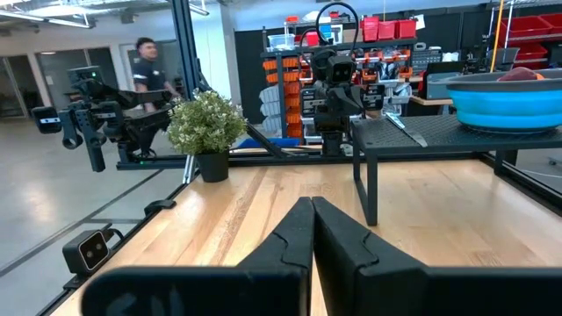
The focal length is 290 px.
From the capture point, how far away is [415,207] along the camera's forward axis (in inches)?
20.20

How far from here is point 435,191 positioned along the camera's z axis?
1.846 feet

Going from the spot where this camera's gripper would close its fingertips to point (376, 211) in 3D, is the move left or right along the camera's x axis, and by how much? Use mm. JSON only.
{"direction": "right", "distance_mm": 142}

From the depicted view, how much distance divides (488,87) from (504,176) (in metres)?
0.301

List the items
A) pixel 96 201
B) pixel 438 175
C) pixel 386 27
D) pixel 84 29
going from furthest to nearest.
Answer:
pixel 84 29, pixel 96 201, pixel 386 27, pixel 438 175

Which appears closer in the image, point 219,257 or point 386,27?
point 219,257

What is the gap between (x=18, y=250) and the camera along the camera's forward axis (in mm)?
1932

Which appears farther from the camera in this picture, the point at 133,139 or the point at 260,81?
the point at 260,81

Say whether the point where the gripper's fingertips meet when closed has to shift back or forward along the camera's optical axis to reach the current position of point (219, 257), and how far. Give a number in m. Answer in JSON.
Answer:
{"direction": "forward", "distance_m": 0.310}

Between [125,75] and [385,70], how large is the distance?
4340mm

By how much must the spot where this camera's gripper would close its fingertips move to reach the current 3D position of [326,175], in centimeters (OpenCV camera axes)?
(9.7, 2.1, 57.7)

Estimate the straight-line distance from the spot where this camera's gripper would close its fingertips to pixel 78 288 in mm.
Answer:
419

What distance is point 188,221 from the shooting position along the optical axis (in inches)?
20.77

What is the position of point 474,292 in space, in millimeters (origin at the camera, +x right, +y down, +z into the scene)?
(24, 16, 35)

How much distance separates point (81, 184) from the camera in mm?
3053

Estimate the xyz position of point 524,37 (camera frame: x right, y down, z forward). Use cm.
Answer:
(349.6, -176.1, 404.4)

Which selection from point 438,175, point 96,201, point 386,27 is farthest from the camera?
point 96,201

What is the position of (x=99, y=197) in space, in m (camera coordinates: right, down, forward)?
(-1.743, 0.367, 2.693)

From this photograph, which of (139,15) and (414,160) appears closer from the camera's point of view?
(414,160)

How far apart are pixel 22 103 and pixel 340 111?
18.846 feet

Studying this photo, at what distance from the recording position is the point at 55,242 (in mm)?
1995

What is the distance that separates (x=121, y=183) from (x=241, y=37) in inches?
105.23

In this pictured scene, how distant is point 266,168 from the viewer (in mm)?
765

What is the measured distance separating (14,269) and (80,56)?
13.075 ft

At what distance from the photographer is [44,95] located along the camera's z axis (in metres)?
4.534

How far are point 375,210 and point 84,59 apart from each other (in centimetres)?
556.2

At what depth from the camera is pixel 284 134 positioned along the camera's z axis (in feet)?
9.277
